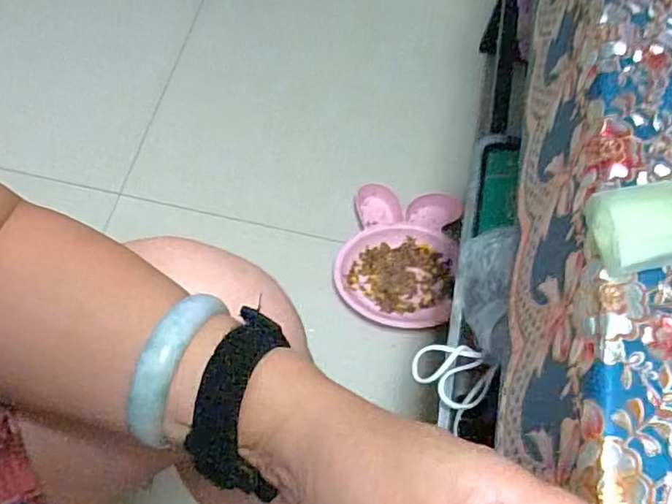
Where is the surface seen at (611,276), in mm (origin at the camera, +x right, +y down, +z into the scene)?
(165, 15, 346)

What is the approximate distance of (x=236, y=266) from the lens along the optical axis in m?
0.37

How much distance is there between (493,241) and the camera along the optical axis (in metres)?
0.63

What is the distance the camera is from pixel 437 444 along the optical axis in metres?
0.21

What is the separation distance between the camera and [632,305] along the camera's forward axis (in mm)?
341

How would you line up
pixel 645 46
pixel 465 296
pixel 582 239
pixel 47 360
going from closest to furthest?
pixel 47 360 < pixel 582 239 < pixel 645 46 < pixel 465 296

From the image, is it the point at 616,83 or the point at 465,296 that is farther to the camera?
the point at 465,296

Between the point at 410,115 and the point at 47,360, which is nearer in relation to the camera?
the point at 47,360

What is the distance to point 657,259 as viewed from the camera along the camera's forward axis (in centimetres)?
34.4

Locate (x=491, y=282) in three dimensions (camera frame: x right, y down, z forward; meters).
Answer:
(0.166, 0.032, 0.617)

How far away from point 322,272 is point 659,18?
0.61 m

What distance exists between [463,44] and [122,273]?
4.499ft

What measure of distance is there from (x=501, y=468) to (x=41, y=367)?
0.20 metres

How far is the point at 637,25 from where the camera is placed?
0.44 m

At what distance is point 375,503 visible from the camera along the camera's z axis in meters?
0.19

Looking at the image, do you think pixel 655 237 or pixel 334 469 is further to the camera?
pixel 655 237

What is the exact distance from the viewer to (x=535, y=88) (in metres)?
0.57

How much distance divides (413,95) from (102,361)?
147.7cm

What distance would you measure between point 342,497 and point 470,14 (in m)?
1.43

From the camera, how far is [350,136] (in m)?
1.78

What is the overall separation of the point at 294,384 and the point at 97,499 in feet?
0.68

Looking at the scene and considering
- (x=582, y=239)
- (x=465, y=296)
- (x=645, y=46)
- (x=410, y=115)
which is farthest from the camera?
(x=410, y=115)

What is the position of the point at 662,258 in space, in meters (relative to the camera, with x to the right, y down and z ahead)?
(0.194, 0.004, 0.344)
